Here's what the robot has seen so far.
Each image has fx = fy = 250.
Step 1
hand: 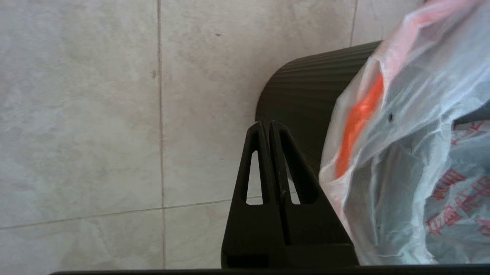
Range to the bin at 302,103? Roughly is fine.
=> About 27 centimetres
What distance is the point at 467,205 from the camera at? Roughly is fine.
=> About 26 centimetres
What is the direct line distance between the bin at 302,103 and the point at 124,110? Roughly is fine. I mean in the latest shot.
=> About 23 centimetres
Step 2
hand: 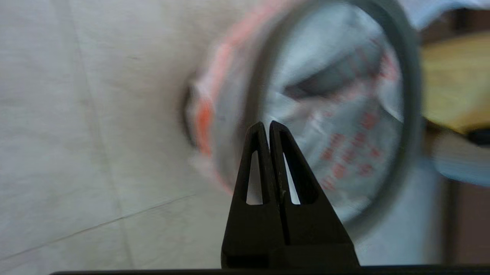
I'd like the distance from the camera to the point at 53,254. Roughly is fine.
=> About 37 centimetres
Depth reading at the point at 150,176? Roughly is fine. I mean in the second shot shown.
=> About 43 centimetres
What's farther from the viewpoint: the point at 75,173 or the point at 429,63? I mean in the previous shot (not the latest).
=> The point at 75,173
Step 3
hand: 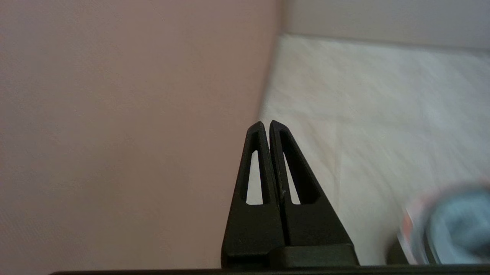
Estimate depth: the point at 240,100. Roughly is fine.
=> About 69 centimetres
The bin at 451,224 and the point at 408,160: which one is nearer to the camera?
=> The bin at 451,224
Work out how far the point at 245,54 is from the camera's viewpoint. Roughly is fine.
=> About 69 centimetres
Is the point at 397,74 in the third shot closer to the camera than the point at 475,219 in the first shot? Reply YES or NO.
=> NO
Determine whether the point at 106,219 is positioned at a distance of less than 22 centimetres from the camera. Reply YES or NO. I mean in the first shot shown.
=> NO
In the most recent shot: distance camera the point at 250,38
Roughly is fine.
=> About 73 centimetres
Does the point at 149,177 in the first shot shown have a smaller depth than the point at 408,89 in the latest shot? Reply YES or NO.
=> YES
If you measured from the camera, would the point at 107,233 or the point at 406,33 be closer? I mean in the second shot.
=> The point at 406,33
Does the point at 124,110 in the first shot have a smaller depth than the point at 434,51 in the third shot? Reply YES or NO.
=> YES
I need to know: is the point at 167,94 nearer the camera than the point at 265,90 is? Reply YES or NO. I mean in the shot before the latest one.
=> NO
